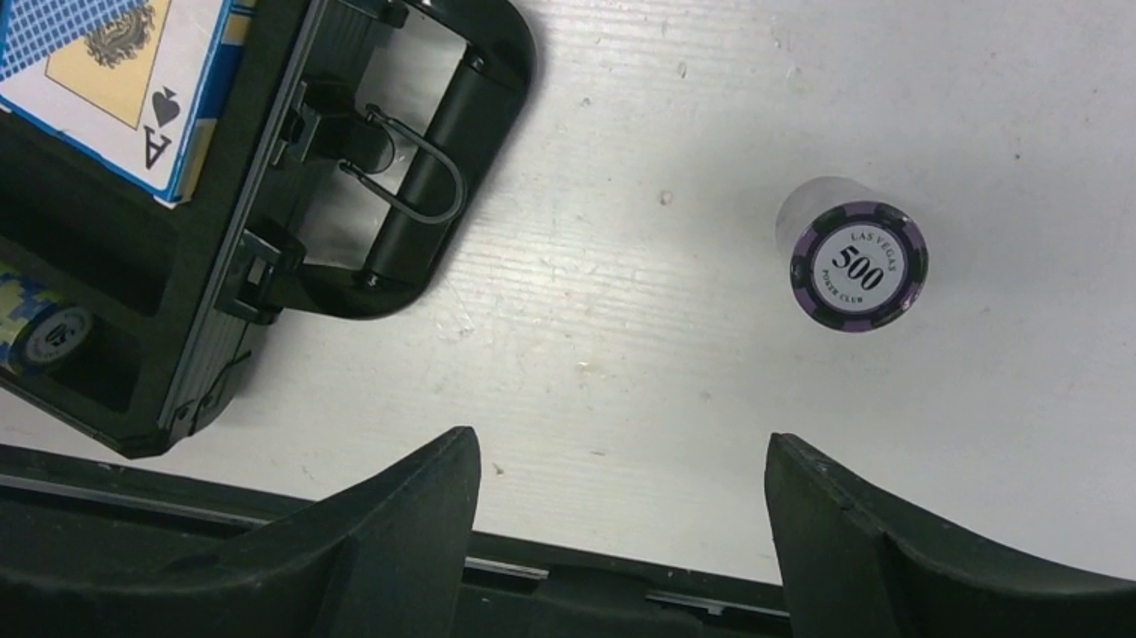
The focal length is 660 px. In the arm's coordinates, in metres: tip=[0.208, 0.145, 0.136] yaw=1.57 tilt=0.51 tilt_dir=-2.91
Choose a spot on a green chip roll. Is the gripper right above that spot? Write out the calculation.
Green chip roll: pixel (45, 324)
Where the gripper would land: (665, 287)
Error right in the image: about -0.229 m
Error up in the image: about -0.006 m
Image right, in the arm's axes = (cos(yaw), sin(yaw)) = (cos(1.57), sin(1.57)) = (0.001, 1.000)
Image up, in the arm's axes = (-sin(yaw), cos(yaw)) = (-1.000, 0.001)
Move = error right * image right + error up * image up = -0.229 * (0.001, 1.000) + (-0.006) * (-1.000, 0.001) = (0.006, -0.229) m
New position = tip + move = (0.208, 0.145) + (0.006, -0.229) = (0.214, -0.084) m
Distance to move = sqrt(0.006^2 + (-0.229)^2) = 0.229 m
Lined up (within 0.02 m)? 0.229 >= 0.02, so no
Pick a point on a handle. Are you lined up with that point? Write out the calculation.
Handle: pixel (369, 292)
Where the gripper would land: (665, 287)
Error right in the image: about -0.119 m
Error up in the image: about -0.001 m
Image right, in the arm's axes = (cos(yaw), sin(yaw)) = (cos(1.57), sin(1.57)) = (0.001, 1.000)
Image up, in the arm's axes = (-sin(yaw), cos(yaw)) = (-1.000, 0.001)
Move = error right * image right + error up * image up = -0.119 * (0.001, 1.000) + (-0.001) * (-1.000, 0.001) = (0.001, -0.119) m
New position = tip + move = (0.208, 0.145) + (0.001, -0.119) = (0.209, 0.026) m
Distance to move = sqrt(0.001^2 + (-0.119)^2) = 0.119 m
Lined up (within 0.02 m)? 0.119 >= 0.02, so no
